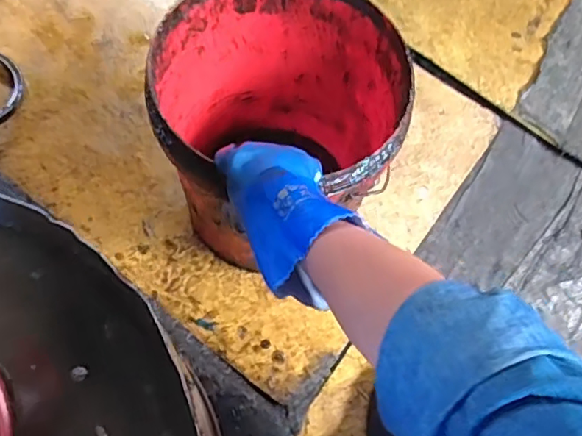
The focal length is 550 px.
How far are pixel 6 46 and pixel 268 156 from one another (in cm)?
73.3

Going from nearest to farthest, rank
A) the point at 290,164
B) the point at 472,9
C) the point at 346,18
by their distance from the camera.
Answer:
the point at 290,164 < the point at 346,18 < the point at 472,9

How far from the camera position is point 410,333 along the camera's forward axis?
30.7 centimetres

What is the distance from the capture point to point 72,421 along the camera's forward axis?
468 mm

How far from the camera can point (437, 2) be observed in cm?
110.8

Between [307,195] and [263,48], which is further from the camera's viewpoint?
[263,48]

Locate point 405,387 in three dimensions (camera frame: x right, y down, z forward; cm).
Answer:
(6.2, 9.1, 29.7)

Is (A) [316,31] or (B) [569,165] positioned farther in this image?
(B) [569,165]

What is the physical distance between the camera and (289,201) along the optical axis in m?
0.463

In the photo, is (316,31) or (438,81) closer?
(316,31)

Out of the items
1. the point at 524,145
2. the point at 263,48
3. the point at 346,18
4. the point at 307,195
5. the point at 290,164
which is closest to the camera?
the point at 307,195

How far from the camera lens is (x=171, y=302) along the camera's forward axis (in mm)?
809

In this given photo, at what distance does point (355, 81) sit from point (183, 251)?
1.208 feet

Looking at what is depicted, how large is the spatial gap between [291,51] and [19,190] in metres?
0.483

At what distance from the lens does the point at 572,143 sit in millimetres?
968

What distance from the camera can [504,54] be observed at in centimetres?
105.7

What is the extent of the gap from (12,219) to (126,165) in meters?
0.418

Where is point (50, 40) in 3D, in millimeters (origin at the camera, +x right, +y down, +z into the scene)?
(-445, -330, 1031)

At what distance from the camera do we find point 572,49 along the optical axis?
1.064 metres

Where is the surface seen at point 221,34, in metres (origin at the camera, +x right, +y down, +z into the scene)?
(-0.094, -0.250, 0.747)

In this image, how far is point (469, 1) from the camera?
3.687 ft

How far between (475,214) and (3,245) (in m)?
0.704

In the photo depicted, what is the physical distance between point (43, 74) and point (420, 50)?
2.285 feet
